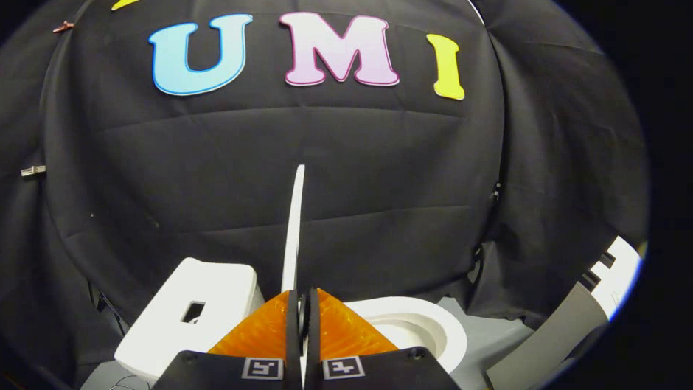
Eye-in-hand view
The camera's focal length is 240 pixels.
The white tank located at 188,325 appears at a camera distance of 27.5 cm.
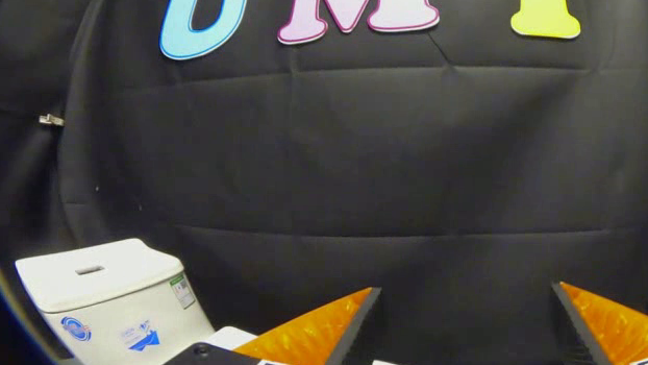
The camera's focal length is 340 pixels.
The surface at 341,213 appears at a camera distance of 71.9 cm.
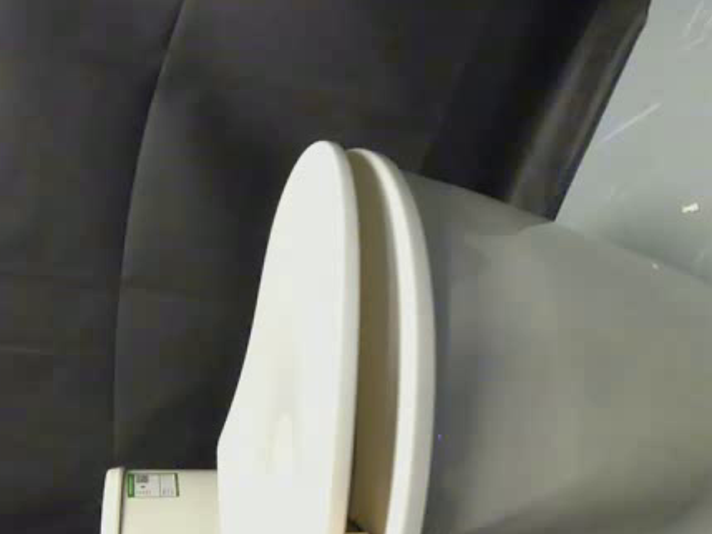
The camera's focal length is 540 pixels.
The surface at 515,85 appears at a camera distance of 71.1 cm.
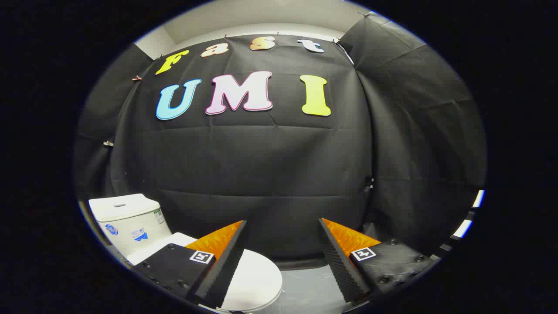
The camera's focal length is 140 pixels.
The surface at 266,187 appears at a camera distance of 67.6 cm.
